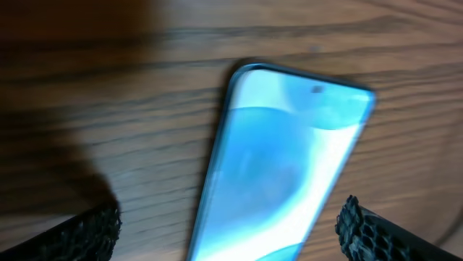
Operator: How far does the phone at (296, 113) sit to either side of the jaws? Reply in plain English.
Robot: Measured sideways from the fingers, the position of the phone is 3 cm right.
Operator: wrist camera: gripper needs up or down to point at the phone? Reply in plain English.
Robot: Aiming the end effector at the phone requires, in the camera image, a move up.
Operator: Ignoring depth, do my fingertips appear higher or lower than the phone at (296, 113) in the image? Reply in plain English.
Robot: In the image, the fingertips appear lower than the phone at (296, 113).
